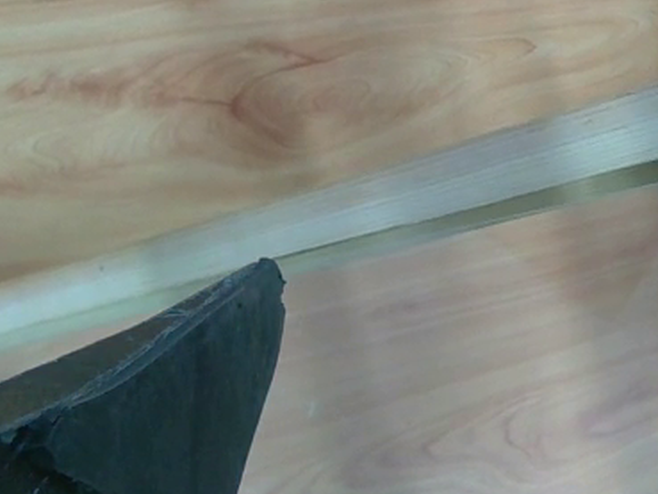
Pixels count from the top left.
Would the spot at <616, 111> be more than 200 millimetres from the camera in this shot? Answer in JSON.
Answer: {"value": false}
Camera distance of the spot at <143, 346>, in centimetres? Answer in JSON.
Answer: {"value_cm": 10.9}
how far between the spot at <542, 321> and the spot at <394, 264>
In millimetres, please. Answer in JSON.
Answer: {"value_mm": 80}
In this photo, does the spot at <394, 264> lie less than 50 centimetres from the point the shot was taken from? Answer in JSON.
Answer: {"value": true}
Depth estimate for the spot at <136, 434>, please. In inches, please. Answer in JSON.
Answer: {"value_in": 3.9}
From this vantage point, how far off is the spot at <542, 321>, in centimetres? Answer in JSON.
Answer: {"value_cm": 37.5}
